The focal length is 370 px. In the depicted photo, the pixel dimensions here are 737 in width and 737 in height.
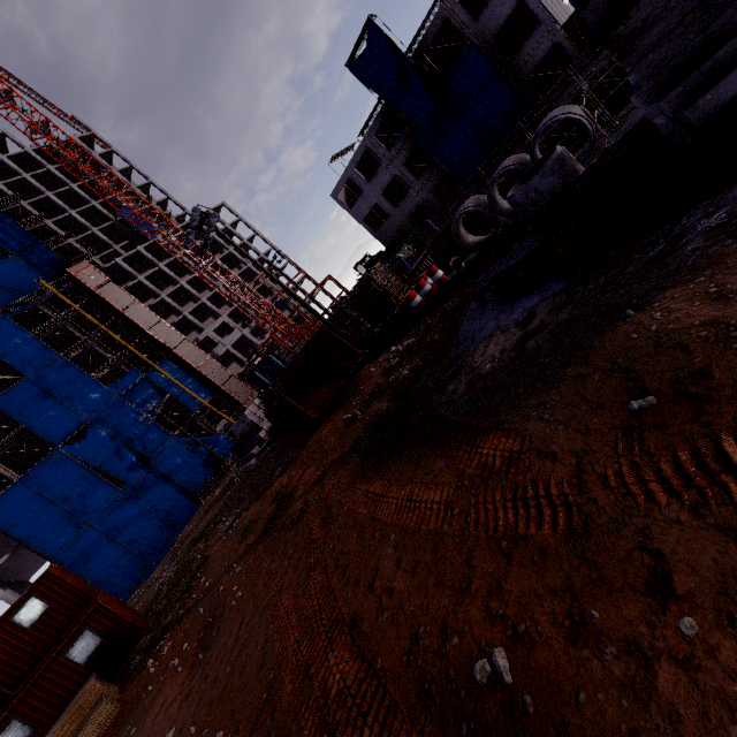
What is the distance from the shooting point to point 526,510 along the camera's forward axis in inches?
152

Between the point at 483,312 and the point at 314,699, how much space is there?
26.3ft

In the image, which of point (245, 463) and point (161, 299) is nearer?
point (245, 463)

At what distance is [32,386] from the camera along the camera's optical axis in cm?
4128

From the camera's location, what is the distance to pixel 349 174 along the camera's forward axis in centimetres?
4116

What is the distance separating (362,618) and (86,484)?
47591 mm

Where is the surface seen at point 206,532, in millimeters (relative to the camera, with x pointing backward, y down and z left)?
(-22828, 10166, 10023)

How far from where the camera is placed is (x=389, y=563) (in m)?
5.18

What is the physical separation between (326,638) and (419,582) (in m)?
1.82

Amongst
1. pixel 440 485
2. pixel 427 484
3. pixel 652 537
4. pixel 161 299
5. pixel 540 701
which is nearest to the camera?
pixel 540 701

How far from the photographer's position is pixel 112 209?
65.1 m

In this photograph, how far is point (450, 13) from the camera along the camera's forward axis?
2934 cm

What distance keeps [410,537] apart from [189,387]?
169ft

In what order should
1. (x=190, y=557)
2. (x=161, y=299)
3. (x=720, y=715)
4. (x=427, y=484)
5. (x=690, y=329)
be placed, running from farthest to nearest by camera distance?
(x=161, y=299) → (x=190, y=557) → (x=427, y=484) → (x=690, y=329) → (x=720, y=715)

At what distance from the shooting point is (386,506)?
6.36m

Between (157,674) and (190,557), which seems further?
(190,557)

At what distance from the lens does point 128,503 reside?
136 ft

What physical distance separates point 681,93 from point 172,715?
562 inches

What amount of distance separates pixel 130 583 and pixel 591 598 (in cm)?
4919

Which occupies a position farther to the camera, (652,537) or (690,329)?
(690,329)

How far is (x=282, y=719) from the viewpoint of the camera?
4.88m

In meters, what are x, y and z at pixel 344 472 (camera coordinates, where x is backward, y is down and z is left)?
(-9.34, 2.64, 0.60)

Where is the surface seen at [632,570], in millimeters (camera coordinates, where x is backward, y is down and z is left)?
(-2652, 1455, -1902)
